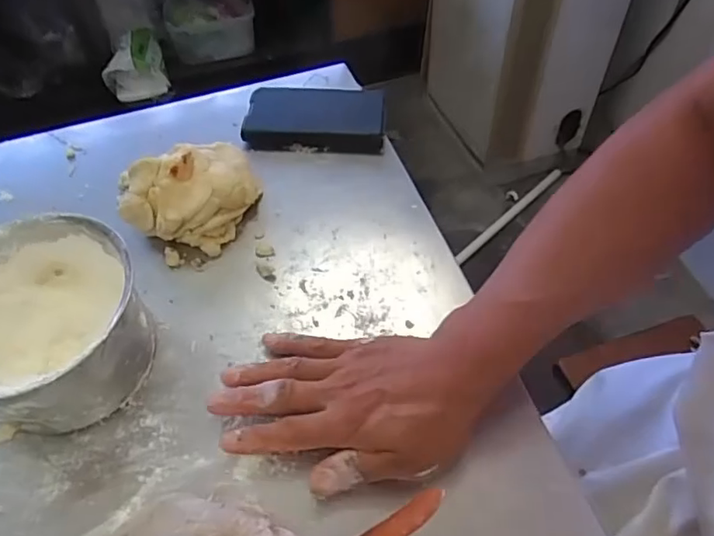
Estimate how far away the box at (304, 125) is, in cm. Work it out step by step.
Endpoints: (244, 117), (385, 122)
Actual size ≈ 15.5 cm
Size in the image = √((385 − 244)² + (122 − 117)²) = 141 px
Focal length ≈ 570 px
Depth = focal length × actual size ÷ size in the image = 570 × 15.5 ÷ 141 = 62.7 cm
